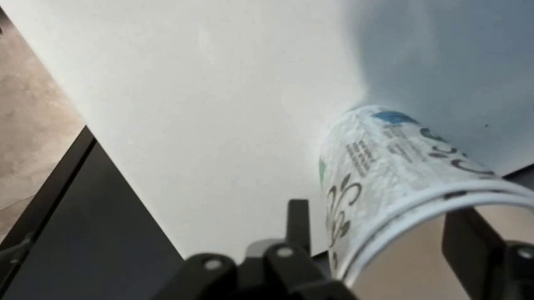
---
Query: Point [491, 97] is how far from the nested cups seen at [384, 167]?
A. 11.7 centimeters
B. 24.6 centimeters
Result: A.
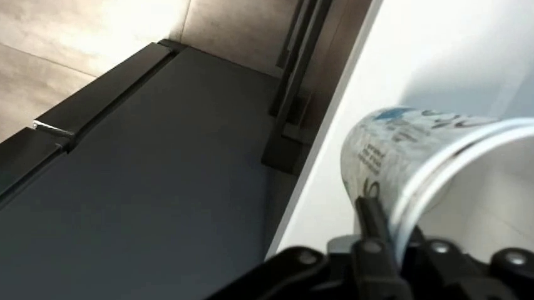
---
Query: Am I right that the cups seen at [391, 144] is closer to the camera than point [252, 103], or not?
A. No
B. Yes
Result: B.
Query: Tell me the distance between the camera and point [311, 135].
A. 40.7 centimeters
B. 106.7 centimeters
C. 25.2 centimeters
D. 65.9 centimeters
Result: A.
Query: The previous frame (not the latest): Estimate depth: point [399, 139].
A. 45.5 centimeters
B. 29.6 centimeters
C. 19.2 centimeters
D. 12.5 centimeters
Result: C.
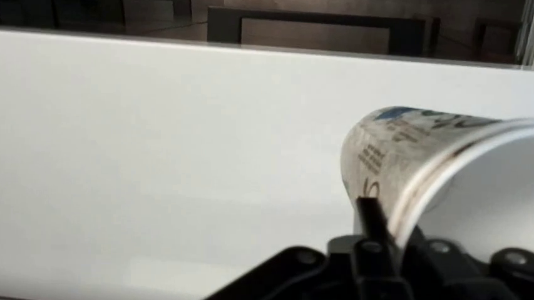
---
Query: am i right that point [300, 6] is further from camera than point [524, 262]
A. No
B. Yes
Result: B.
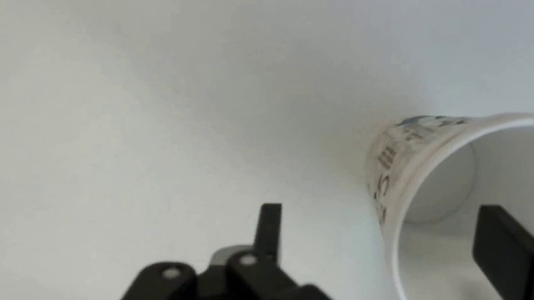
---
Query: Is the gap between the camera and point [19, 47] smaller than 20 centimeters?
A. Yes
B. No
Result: B.
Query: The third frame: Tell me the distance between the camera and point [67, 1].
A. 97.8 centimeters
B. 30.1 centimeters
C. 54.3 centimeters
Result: C.
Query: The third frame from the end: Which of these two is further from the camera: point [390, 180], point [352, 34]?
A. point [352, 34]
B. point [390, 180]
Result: A.
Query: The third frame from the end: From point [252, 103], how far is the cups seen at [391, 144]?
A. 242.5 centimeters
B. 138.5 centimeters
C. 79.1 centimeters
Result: C.
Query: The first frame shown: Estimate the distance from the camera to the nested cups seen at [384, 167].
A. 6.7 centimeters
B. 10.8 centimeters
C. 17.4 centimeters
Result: C.
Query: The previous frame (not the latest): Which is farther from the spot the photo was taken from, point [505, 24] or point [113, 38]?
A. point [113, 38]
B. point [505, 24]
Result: B.
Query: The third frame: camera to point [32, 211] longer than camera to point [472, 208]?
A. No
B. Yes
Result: B.
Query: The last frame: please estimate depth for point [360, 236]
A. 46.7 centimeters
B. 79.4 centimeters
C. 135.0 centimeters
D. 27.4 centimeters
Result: D.
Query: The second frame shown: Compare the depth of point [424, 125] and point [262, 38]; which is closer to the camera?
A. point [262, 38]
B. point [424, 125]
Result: B.
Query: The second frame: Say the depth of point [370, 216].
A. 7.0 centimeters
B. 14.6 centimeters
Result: B.
